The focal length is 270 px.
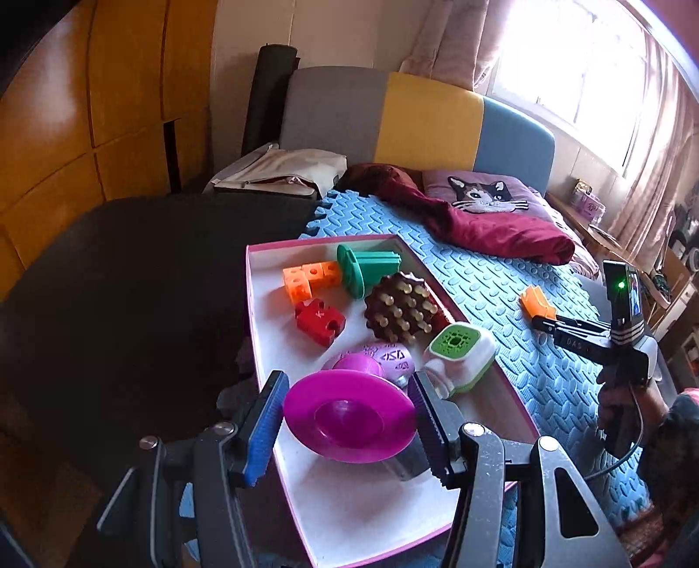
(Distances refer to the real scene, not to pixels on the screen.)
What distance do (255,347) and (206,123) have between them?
139.9 cm

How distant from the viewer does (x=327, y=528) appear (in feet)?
0.426

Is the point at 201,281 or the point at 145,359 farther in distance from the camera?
the point at 201,281

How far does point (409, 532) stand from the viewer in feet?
0.425

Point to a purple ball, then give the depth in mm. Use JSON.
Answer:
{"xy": [393, 358], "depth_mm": 202}

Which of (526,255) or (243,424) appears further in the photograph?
(526,255)

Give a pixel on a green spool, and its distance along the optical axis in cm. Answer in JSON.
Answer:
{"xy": [365, 269], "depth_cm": 27.2}

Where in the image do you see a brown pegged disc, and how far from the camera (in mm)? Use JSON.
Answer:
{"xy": [400, 308], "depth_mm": 227}

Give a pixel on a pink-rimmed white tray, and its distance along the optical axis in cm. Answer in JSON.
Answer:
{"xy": [350, 516], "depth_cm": 13.8}

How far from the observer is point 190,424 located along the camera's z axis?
0.173 m

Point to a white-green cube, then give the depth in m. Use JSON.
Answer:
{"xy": [459, 354], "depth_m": 0.187}

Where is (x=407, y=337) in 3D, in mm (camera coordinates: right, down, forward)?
(52, 28, 229)

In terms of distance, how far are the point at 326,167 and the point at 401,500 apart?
2.333 feet

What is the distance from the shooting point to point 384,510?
0.142 metres

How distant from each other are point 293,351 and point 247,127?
111.8cm

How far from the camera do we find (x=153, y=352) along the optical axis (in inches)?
8.40

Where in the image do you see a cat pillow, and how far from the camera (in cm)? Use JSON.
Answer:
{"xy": [485, 195], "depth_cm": 71.7}

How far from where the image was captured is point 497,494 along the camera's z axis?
44mm

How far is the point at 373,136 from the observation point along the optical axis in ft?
2.766

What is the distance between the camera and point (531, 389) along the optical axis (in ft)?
0.742

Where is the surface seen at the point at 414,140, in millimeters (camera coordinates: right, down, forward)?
(248, -603, 830)

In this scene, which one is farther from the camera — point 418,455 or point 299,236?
point 299,236

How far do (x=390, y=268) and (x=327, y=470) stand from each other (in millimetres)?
205
